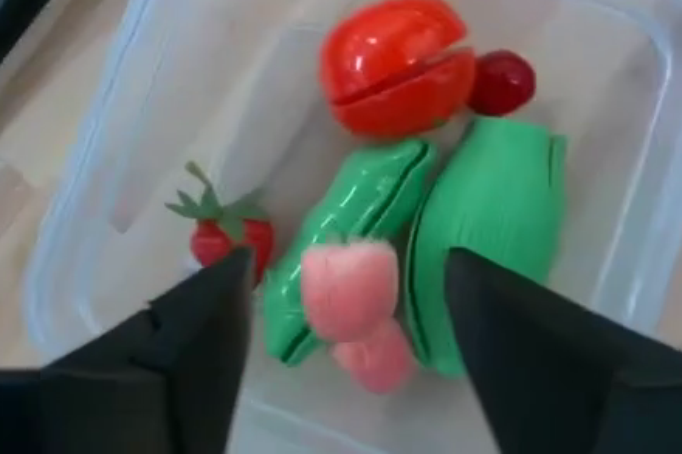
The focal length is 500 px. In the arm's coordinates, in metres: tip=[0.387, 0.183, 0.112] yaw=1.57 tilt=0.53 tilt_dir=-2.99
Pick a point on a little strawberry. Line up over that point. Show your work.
Little strawberry: pixel (220, 228)
Spot straight below the gripper: (352, 268)
Error right in the image ≈ -0.056 m
Error up in the image ≈ 0.017 m
Image right, in the arm's axes = (cos(yaw), sin(yaw)) = (cos(1.57), sin(1.57)) = (0.001, 1.000)
Image up, in the arm's axes = (-sin(yaw), cos(yaw)) = (-1.000, 0.001)
Move = error right · image right + error up · image up = -0.056 · (0.001, 1.000) + 0.017 · (-1.000, 0.001) = (-0.017, -0.056) m
Goal = tip + move = (0.387, 0.183) + (-0.017, -0.056) = (0.370, 0.127) m
Distance to move = √((-0.017)² + (-0.056)²) = 0.059 m
Lined up to begin with (within 0.02 m)? 0.059 ≥ 0.02, so no
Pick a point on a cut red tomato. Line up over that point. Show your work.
Cut red tomato: pixel (394, 44)
Spot straight below the gripper: (352, 268)
Error right in the image ≈ 0.018 m
Error up in the image ≈ 0.083 m
Image right, in the arm's axes = (cos(yaw), sin(yaw)) = (cos(1.57), sin(1.57)) = (0.001, 1.000)
Image up, in the arm's axes = (-sin(yaw), cos(yaw)) = (-1.000, 0.001)
Move = error right · image right + error up · image up = 0.018 · (0.001, 1.000) + 0.083 · (-1.000, 0.001) = (-0.083, 0.018) m
Goal = tip + move = (0.387, 0.183) + (-0.083, 0.018) = (0.304, 0.201) m
Distance to move = √((-0.083)² + 0.018²) = 0.085 m
Lined up to begin with (within 0.02 m)? 0.085 ≥ 0.02, so no
